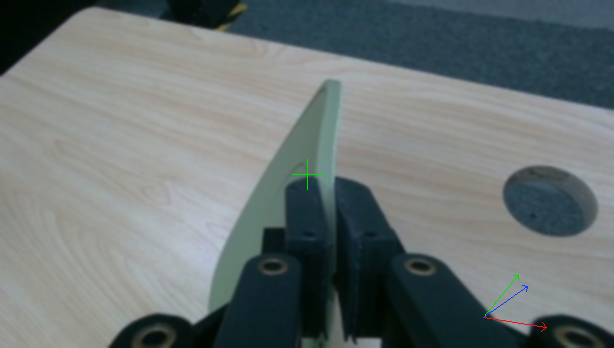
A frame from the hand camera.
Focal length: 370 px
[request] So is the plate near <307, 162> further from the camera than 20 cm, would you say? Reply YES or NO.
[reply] NO.
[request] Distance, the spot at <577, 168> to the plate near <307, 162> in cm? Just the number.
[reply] 19.6
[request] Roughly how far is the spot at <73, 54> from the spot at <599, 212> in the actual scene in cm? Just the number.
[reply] 50.8
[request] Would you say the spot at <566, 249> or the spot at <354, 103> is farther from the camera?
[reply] spot at <354, 103>
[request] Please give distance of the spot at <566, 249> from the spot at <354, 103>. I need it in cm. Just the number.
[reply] 17.2
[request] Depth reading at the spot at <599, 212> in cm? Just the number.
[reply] 21.9
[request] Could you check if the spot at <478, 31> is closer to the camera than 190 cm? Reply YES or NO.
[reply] YES.
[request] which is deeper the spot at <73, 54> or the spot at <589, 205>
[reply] spot at <73, 54>
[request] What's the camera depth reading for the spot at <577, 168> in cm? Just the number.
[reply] 23.6
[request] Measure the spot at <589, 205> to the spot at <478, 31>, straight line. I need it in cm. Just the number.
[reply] 112.2
